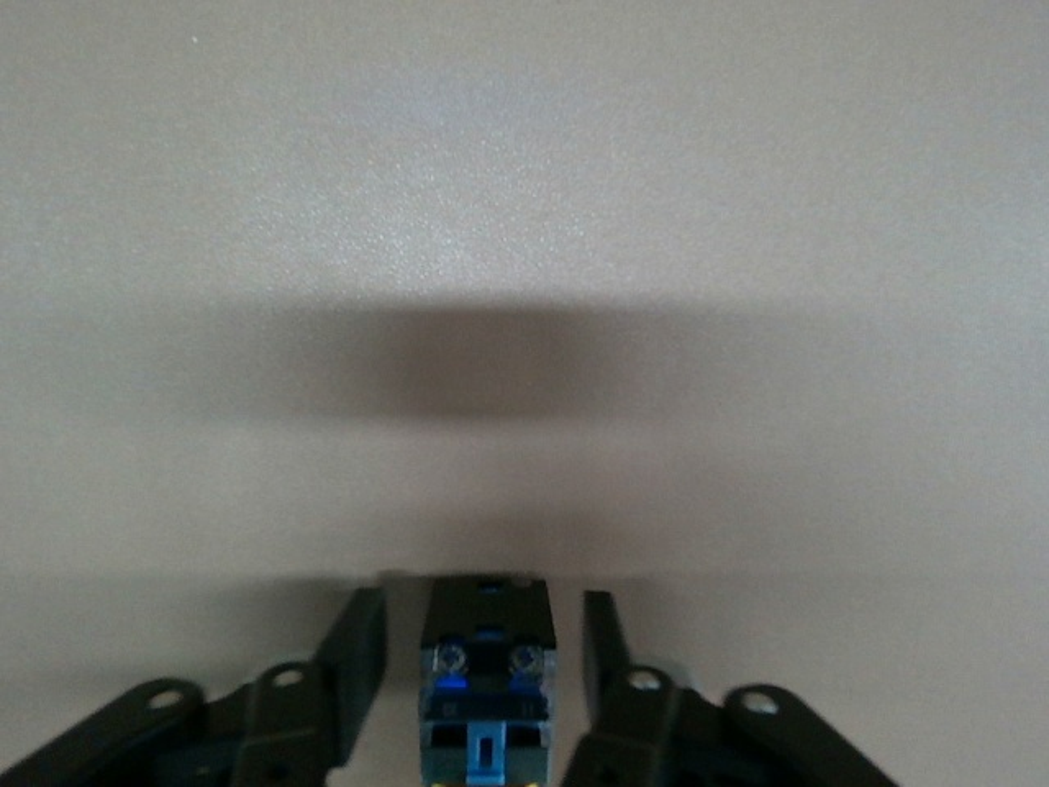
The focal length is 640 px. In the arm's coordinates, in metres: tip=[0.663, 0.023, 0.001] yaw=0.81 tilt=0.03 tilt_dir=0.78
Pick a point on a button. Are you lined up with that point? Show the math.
Button: pixel (485, 753)
Spot straight below the gripper: (486, 627)
Gap right in the image ≈ 0.000 m
Gap up in the image ≈ -0.015 m
Image right, in the arm's axes = (cos(yaw), sin(yaw)) = (cos(0.81), sin(0.81)) = (0.689, 0.724)
Image up, in the arm's axes = (-sin(yaw), cos(yaw)) = (-0.724, 0.689)
Move = gap right × image right + gap up × image up = 0.000 × (0.689, 0.724) + (-0.015) × (-0.724, 0.689) = (0.011, -0.010) m
Target = tip + move = (0.663, 0.023) + (0.011, -0.010) = (0.674, 0.013) m
Distance to move = √(0.011² + (-0.010)²) = 0.015 m
Lined up (within 0.02 m)? 0.015 < 0.02, so yes
